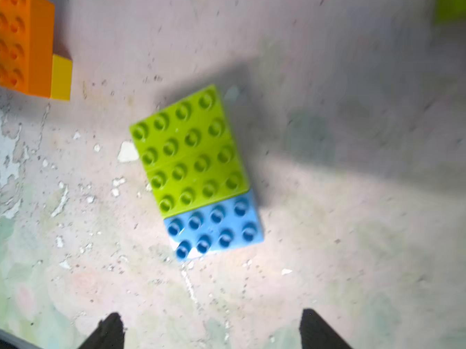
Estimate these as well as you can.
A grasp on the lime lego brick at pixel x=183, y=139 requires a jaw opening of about 62 millimeters.
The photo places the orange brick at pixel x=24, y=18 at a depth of 164 millimeters.
